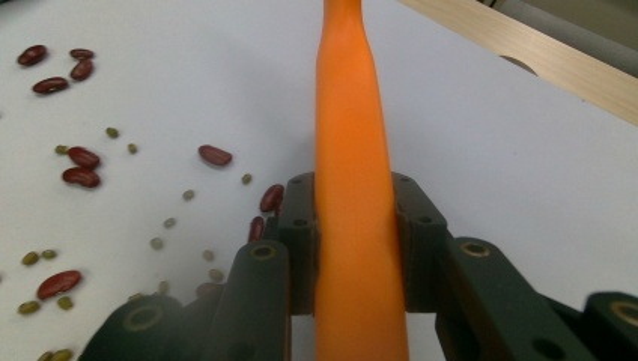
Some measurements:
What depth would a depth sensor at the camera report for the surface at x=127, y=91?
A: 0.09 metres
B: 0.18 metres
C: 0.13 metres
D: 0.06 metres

B

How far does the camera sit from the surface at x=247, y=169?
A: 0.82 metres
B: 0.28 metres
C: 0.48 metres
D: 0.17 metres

D

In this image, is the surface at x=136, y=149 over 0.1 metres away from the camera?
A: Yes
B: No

A

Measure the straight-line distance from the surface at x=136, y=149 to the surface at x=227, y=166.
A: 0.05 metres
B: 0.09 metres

A

